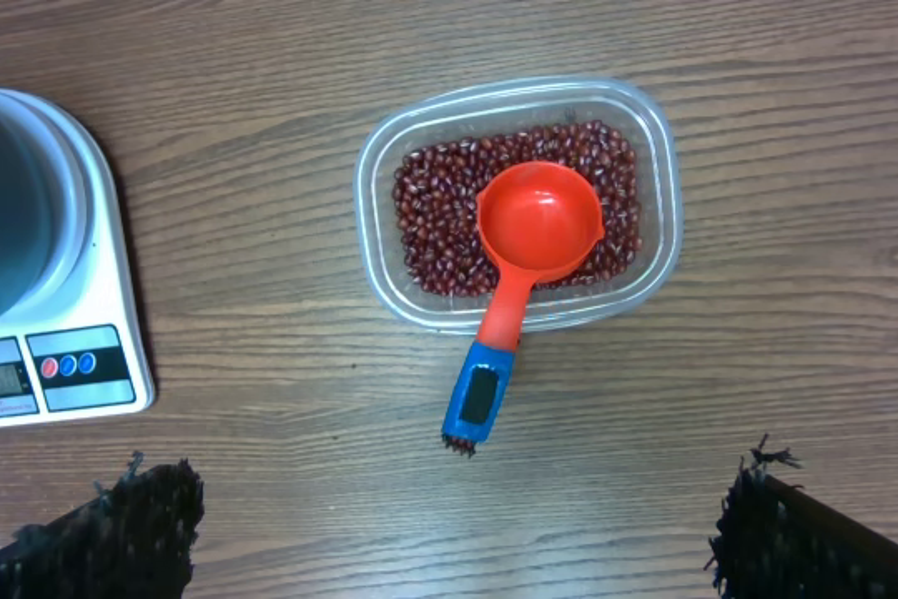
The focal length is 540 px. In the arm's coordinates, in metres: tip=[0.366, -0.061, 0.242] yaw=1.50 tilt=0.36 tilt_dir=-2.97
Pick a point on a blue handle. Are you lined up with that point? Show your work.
Blue handle: pixel (478, 396)
Going straight down, the gripper lands at: (501, 342)
Offset right in the image ≈ -0.010 m
Offset up in the image ≈ -0.025 m
Image right, in the arm's axes = (cos(yaw), sin(yaw)) = (cos(1.50), sin(1.50)) = (0.071, 0.997)
Image up, in the arm's axes = (-sin(yaw), cos(yaw)) = (-0.997, 0.071)
Move = offset right · image right + offset up · image up = -0.010 · (0.071, 0.997) + (-0.025) · (-0.997, 0.071) = (0.024, -0.012) m
Goal = tip + move = (0.366, -0.061) + (0.024, -0.012) = (0.390, -0.073) m
Distance to move = √(0.024² + (-0.012)²) = 0.027 m
Lined up (within 0.02 m)? 0.027 ≥ 0.02, so no
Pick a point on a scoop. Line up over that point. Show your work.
Scoop: pixel (541, 208)
Going straight down, the gripper lands at: (501, 342)
Offset right in the image ≈ 0.019 m
Offset up in the image ≈ 0.067 m
Image right, in the arm's axes = (cos(yaw), sin(yaw)) = (cos(1.50), sin(1.50)) = (0.071, 0.997)
Image up, in the arm's axes = (-sin(yaw), cos(yaw)) = (-0.997, 0.071)
Move = offset right · image right + offset up · image up = 0.019 · (0.071, 0.997) + 0.067 · (-0.997, 0.071) = (-0.065, 0.024) m
Goal = tip + move = (0.366, -0.061) + (-0.065, 0.024) = (0.301, -0.037) m
Distance to move = √((-0.065)² + 0.024²) = 0.069 m
Lined up to begin with (within 0.02 m)? 0.069 ≥ 0.02, so no
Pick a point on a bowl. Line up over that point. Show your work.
Bowl: pixel (503, 107)
Going straight down, the gripper lands at: (501, 342)
Offset right in the image ≈ 0.000 m
Offset up in the image ≈ 0.116 m
Image right, in the arm's axes = (cos(yaw), sin(yaw)) = (cos(1.50), sin(1.50)) = (0.071, 0.997)
Image up, in the arm's axes = (-sin(yaw), cos(yaw)) = (-0.997, 0.071)
Move = offset right · image right + offset up · image up = 0.000 · (0.071, 0.997) + 0.116 · (-0.997, 0.071) = (-0.116, 0.008) m
Goal = tip + move = (0.366, -0.061) + (-0.116, 0.008) = (0.250, -0.053) m
Distance to move = √((-0.116)² + 0.008²) = 0.116 m
Lined up to begin with (within 0.02 m)? 0.116 ≥ 0.02, so no
